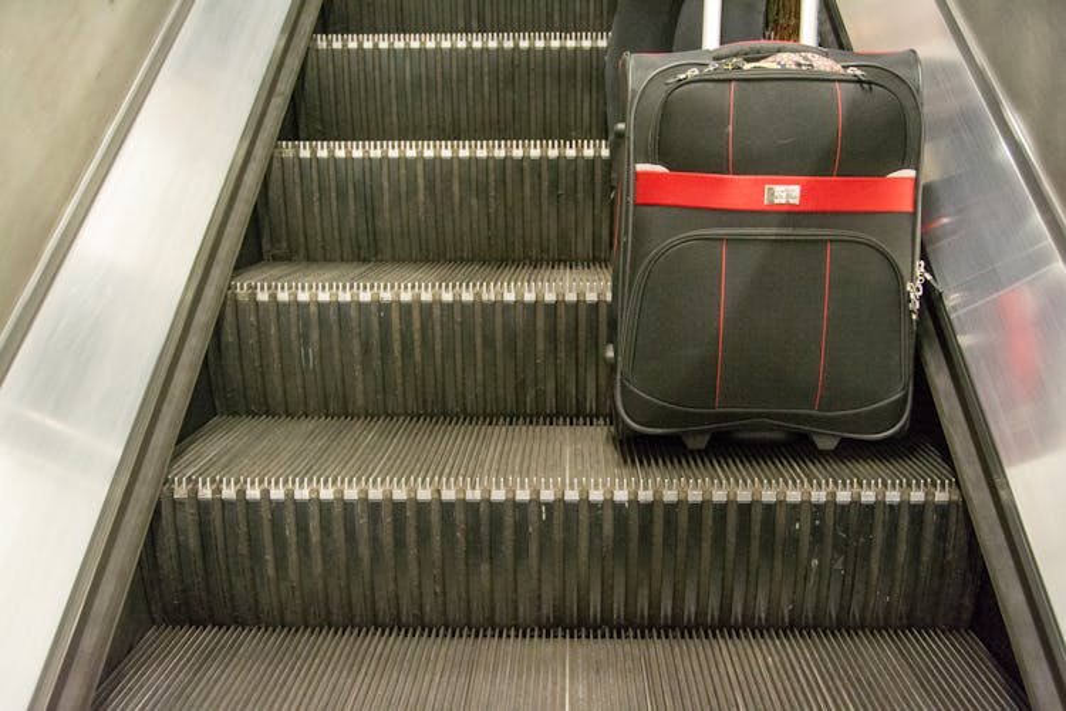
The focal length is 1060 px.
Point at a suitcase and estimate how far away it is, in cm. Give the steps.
Location: (768, 242)
Opposite edges: (754, 427), (782, 43)
Size in the image = √((782 − 754)² + (427 − 43)²) = 385 px
Actual size ≈ 50.7 cm
Depth = focal length × actual size / size in the image = 1060 × 50.7 / 385 = 139.6 cm
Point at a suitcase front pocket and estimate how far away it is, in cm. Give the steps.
Location: (768, 322)
Opposite edges: (628, 322), (910, 322)
Size in the image = 910 − 628 = 282 px
Actual size ≈ 37.3 cm
Depth = focal length × actual size / size in the image = 1060 × 37.3 / 282 = 140.2 cm
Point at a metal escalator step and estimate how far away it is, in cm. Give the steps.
Location: (550, 526)
Opposite edges: (158, 521), (971, 538)
Size in the image = √((971 − 158)² + (538 − 521)²) = 813 px
Actual size ≈ 106.0 cm
Depth = focal length × actual size / size in the image = 1060 × 106.0 / 813 = 138.2 cm
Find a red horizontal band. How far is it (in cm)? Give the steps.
Location: (775, 194)
Opposite edges: (636, 191), (911, 196)
Size in the image = √((911 − 636)² + (196 − 191)²) = 275 px
Actual size ≈ 36.0 cm
Depth = focal length × actual size / size in the image = 1060 × 36.0 / 275 = 138.8 cm
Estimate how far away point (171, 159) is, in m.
1.511
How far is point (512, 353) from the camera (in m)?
1.608
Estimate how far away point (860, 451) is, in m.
1.472
